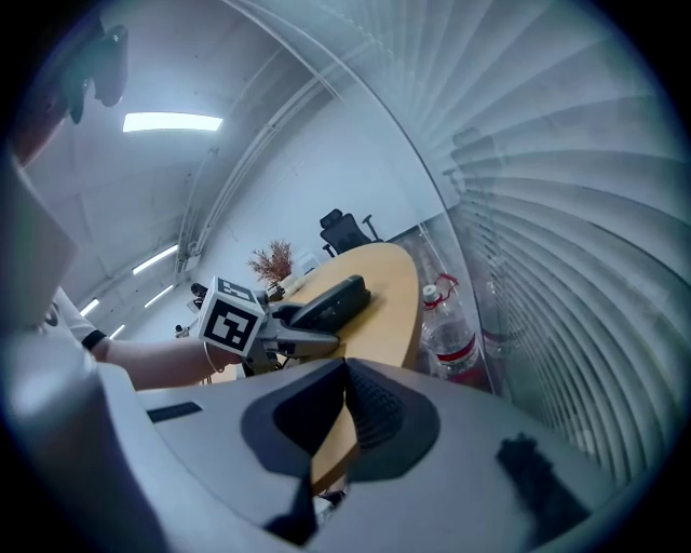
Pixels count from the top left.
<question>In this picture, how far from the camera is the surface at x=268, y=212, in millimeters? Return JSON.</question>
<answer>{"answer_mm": 3278}</answer>
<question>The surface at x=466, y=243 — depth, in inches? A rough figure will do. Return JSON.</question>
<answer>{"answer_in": 13}</answer>
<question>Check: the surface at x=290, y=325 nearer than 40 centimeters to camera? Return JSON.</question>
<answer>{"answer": true}</answer>
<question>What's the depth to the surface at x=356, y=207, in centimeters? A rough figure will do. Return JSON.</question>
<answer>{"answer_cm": 289}</answer>
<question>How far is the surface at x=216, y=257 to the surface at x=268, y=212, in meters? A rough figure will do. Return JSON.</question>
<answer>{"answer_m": 2.75}</answer>
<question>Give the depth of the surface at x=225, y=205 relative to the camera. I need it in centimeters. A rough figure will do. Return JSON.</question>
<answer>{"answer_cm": 298}</answer>
